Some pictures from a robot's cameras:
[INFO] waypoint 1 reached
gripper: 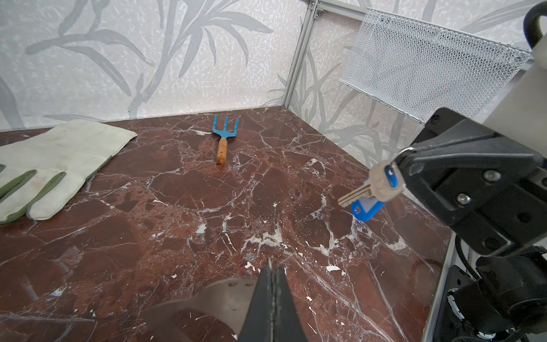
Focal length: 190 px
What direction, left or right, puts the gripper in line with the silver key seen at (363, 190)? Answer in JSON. {"result": "right"}
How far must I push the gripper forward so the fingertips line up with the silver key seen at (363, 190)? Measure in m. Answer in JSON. {"result_m": 0.048}
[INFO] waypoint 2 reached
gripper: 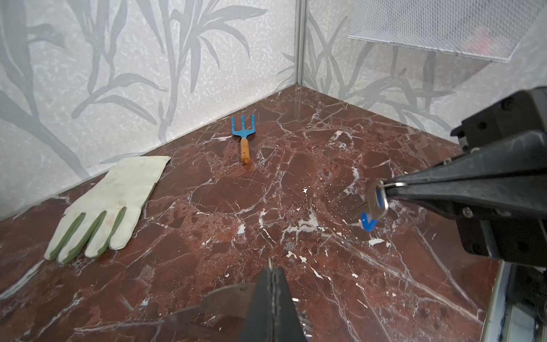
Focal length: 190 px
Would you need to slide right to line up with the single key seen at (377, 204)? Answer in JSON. {"result": true}
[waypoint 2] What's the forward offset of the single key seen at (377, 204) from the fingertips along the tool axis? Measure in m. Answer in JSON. {"result_m": 0.048}
